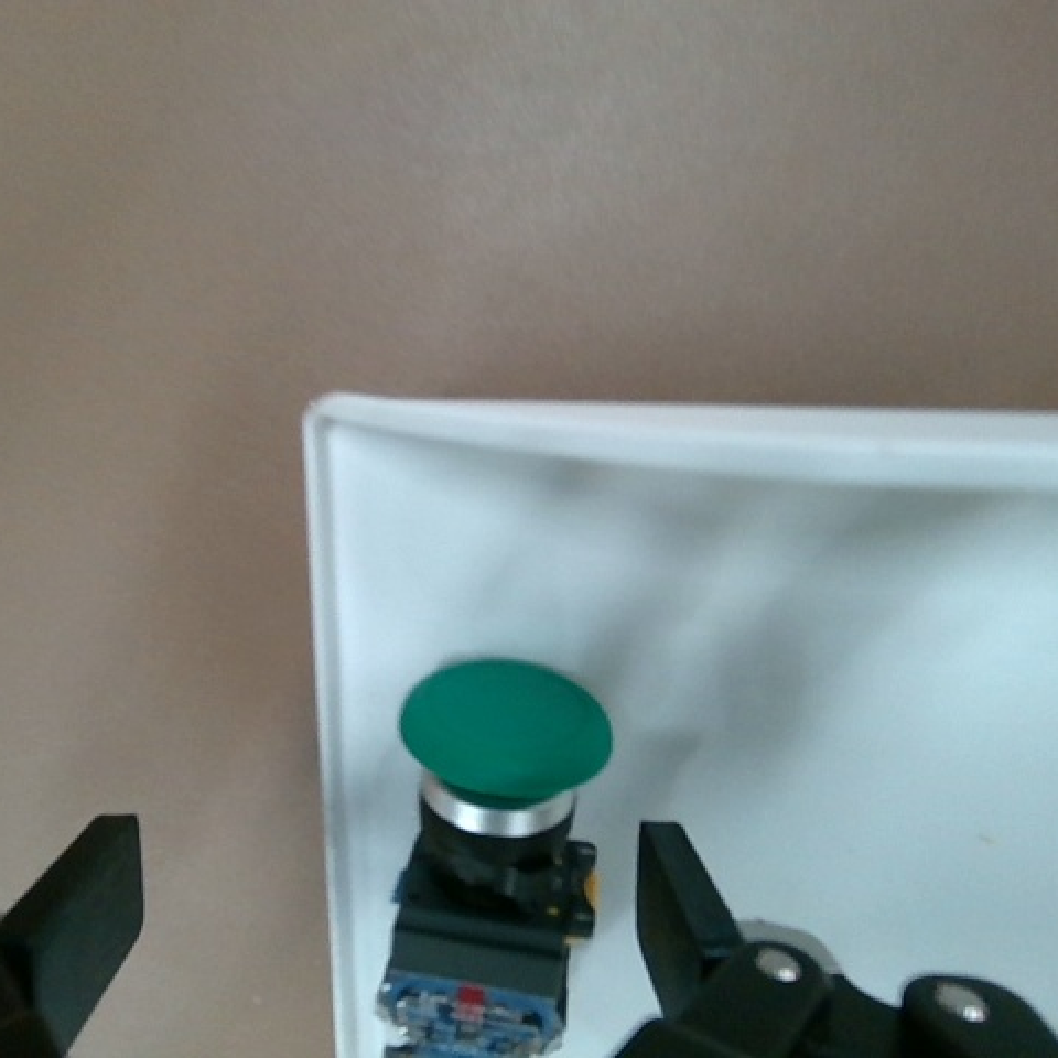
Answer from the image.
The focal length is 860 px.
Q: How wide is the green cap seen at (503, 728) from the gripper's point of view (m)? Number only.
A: 0.028
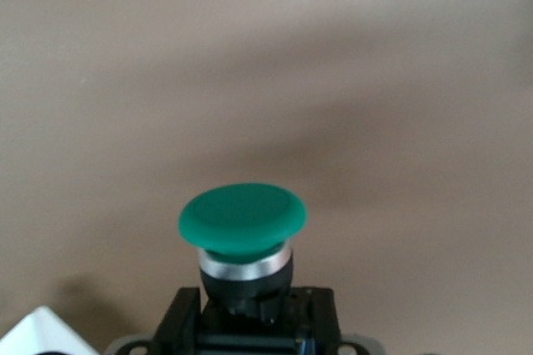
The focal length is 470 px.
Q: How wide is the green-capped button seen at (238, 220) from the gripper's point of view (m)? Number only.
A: 0.038
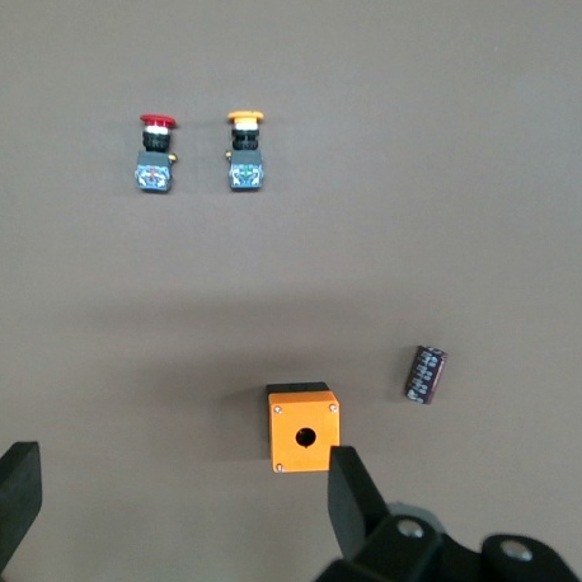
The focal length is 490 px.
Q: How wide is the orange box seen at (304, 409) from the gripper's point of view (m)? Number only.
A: 0.073
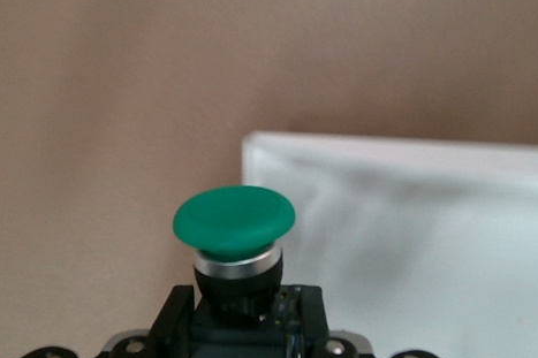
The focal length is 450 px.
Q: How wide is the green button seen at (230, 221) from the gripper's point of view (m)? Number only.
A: 0.037
